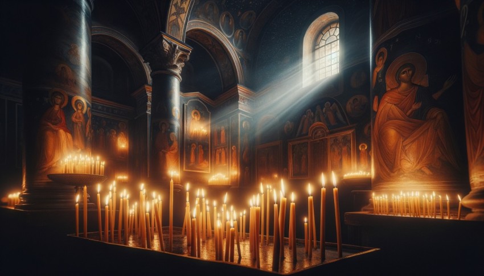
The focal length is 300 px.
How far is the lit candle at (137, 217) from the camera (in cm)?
308.8
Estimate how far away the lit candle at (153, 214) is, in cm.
248.6
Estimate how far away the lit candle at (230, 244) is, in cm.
177.4
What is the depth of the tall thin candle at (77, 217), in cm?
264.5
